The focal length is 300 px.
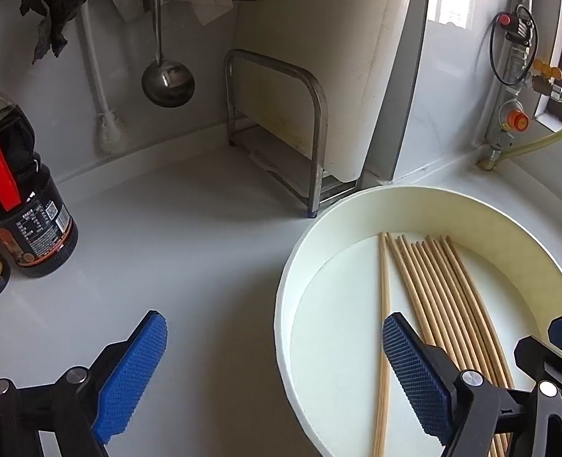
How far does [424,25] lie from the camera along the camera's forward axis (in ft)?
0.715

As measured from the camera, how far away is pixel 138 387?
0.080 metres

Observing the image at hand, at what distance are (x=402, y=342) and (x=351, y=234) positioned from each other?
0.193m

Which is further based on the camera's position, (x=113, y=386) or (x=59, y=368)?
(x=59, y=368)

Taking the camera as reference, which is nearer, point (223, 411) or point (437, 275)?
point (223, 411)

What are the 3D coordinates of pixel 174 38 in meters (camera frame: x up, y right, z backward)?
(0.256, -0.142, -0.327)

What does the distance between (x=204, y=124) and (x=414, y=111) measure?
31.0cm

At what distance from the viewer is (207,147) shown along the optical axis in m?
0.465

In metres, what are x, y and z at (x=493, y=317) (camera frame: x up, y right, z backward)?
(-0.085, 0.208, -0.232)

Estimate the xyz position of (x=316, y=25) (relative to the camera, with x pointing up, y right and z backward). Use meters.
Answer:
(0.202, 0.036, -0.248)

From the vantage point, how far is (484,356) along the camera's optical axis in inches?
7.84

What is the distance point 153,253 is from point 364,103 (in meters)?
0.267

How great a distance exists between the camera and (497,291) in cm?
25.1

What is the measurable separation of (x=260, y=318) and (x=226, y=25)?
388 mm

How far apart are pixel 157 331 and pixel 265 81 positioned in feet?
1.042

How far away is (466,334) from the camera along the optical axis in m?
0.215

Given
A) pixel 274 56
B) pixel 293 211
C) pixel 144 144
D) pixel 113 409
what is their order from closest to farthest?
pixel 113 409, pixel 274 56, pixel 293 211, pixel 144 144

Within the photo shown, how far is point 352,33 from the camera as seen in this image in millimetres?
221

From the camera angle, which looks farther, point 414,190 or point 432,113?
point 432,113

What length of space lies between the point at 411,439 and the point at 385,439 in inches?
0.83

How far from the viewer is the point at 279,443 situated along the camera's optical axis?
0.184 meters

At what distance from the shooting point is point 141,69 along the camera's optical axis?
0.334 metres

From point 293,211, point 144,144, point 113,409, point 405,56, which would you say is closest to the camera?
point 113,409
